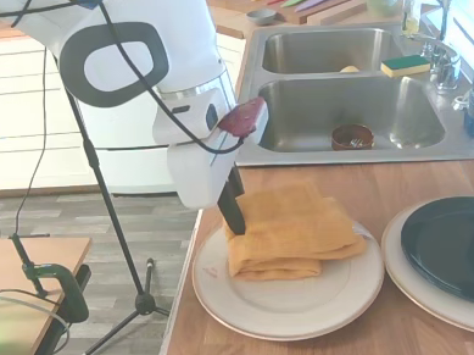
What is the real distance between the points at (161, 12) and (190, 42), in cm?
4.2
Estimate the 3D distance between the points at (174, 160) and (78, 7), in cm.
22.9
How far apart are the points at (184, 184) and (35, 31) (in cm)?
25.6
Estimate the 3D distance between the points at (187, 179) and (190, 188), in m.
0.01
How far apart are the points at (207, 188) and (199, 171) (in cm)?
2.2
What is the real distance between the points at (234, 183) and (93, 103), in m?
0.22
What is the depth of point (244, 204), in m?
0.66
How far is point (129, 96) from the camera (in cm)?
50.5
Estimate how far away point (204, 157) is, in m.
0.51
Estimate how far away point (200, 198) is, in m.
0.53
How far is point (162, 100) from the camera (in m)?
0.56
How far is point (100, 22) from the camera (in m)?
0.48
